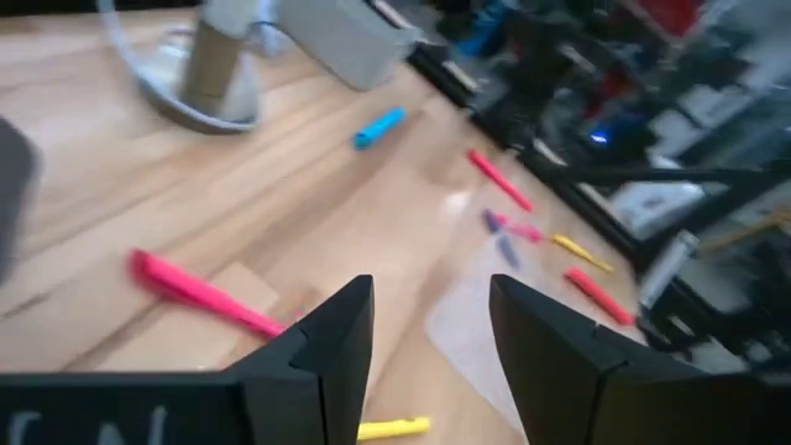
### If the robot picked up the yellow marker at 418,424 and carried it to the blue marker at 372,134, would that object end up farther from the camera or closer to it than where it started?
farther

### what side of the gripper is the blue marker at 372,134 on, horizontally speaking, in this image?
left

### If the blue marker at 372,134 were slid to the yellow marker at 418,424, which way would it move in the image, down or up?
down

